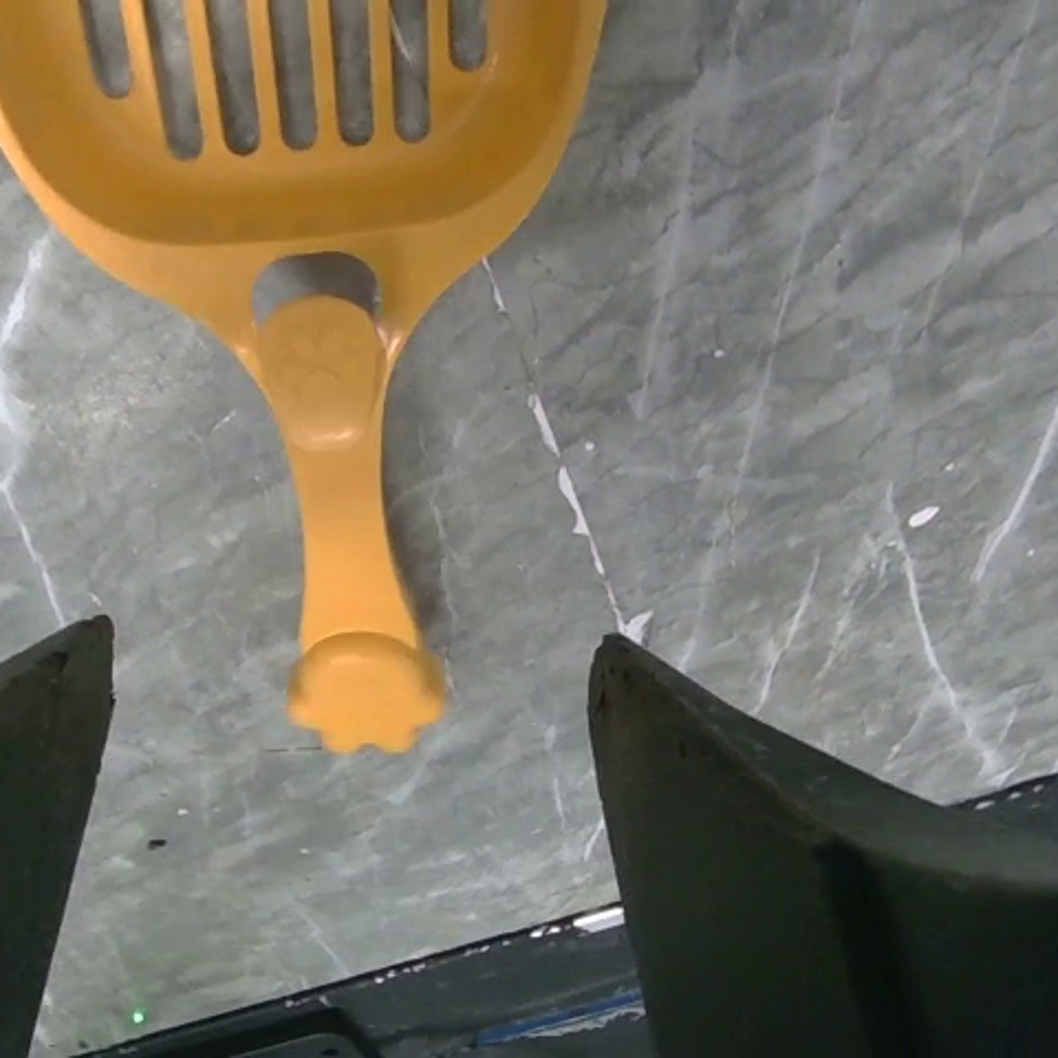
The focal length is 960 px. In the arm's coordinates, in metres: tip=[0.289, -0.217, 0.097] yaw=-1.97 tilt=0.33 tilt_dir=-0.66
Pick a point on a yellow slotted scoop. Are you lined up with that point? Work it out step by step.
Yellow slotted scoop: at (188, 203)
Where the gripper would land: (338, 458)
Error right in the picture ≈ -0.027 m
Error up in the picture ≈ 0.051 m
Picture right, in the arm's axes = (cos(yaw), sin(yaw)) = (cos(-1.97), sin(-1.97)) = (-0.389, -0.921)
Picture up, in the arm's axes = (-sin(yaw), cos(yaw)) = (0.921, -0.389)
Move = error right × picture right + error up × picture up = -0.027 × (-0.389, -0.921) + 0.051 × (0.921, -0.389) = (0.057, 0.005) m
Target = tip + move = (0.289, -0.217) + (0.057, 0.005) = (0.346, -0.212) m
Length of the move = √(0.057² + 0.005²) = 0.057 m
Lined up (within 0.02 m)? 0.057 ≥ 0.02, so no
